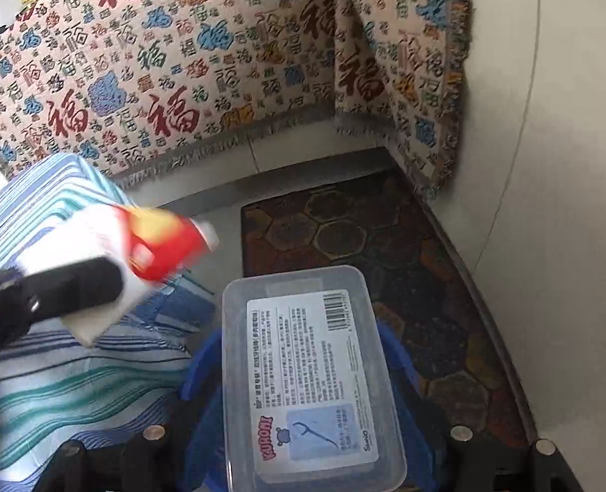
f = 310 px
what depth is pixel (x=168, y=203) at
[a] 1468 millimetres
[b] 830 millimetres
b
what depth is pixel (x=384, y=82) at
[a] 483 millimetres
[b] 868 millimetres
a
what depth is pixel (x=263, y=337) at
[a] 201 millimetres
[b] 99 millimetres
b
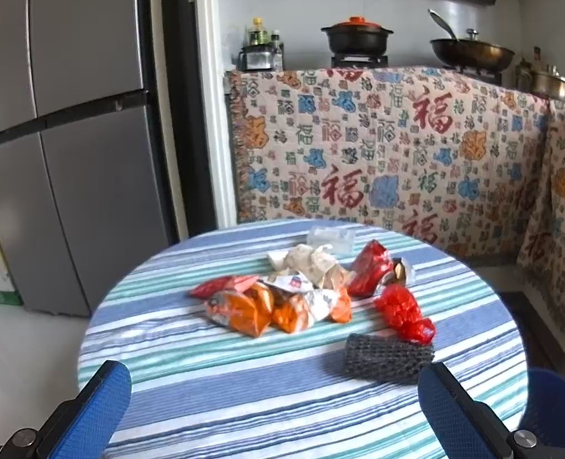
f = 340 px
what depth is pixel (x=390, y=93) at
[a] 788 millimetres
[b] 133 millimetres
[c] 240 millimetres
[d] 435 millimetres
a
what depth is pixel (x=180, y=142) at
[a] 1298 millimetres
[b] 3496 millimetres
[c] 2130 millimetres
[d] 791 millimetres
d
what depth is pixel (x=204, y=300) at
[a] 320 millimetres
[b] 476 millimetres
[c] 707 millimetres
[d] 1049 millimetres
b
